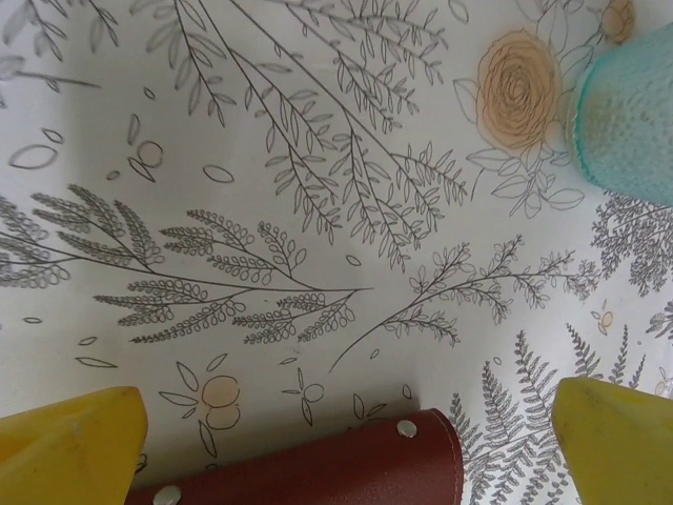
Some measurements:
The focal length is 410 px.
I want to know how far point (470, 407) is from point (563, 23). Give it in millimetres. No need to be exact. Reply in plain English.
That's roughly 147mm.
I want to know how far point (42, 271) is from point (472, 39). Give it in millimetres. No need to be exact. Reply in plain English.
That's roughly 139mm.
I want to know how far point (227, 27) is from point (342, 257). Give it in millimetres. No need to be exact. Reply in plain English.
That's roughly 69mm.
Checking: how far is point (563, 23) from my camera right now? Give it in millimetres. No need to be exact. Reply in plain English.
Somewhere near 145mm.
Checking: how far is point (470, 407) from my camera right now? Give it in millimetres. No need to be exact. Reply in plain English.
Estimated at 162mm.
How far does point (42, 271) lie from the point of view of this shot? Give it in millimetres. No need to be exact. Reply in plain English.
Point (42, 271) sits about 94mm away.
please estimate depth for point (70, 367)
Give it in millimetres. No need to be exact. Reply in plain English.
Point (70, 367) sits about 101mm away.
